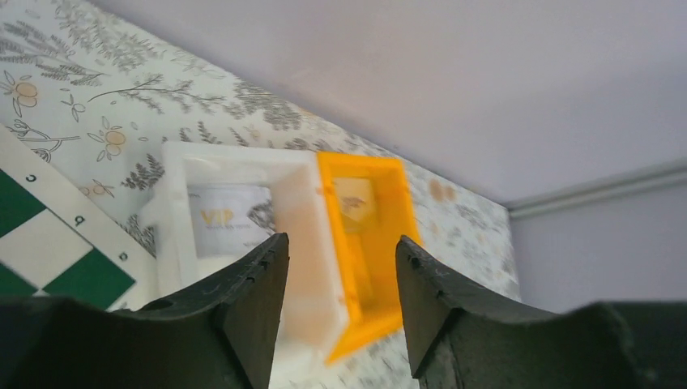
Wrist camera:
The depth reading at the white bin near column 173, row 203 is 20.5cm.
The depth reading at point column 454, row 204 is 57.6cm.
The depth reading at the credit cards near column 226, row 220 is 28.9cm.
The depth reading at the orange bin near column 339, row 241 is 27.9cm.
